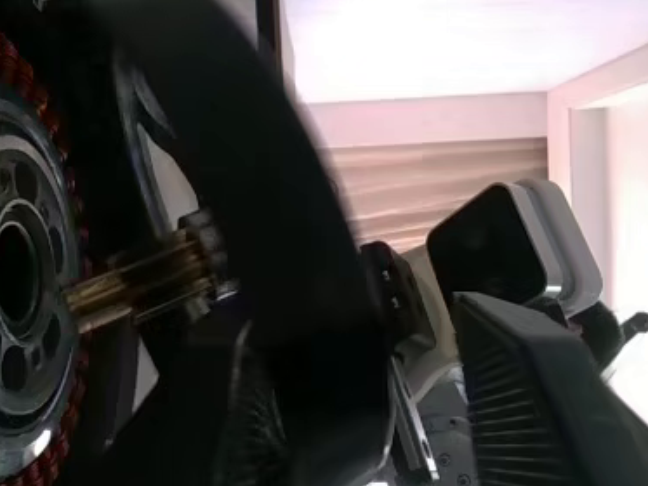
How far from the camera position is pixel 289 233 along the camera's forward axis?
0.296 ft

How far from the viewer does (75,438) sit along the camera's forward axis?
12.4 cm

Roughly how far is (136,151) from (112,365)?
0.044m

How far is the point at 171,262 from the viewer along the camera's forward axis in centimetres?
10.8

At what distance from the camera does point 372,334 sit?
0.300 feet

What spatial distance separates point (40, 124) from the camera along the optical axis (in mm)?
112

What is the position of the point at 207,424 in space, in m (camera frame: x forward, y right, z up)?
(0.067, -0.012, -0.018)

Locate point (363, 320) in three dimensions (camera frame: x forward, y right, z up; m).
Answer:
(0.091, 0.005, -0.010)

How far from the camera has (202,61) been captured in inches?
3.74

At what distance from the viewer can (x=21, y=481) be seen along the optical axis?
0.348 feet

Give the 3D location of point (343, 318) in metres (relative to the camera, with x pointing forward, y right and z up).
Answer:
(0.090, 0.003, -0.010)

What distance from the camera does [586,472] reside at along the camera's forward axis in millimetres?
60

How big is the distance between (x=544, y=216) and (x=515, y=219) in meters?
0.011

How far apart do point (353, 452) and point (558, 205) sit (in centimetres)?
13.9

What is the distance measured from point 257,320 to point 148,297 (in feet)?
0.088

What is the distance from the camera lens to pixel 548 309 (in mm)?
205

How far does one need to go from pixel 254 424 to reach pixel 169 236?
0.041m
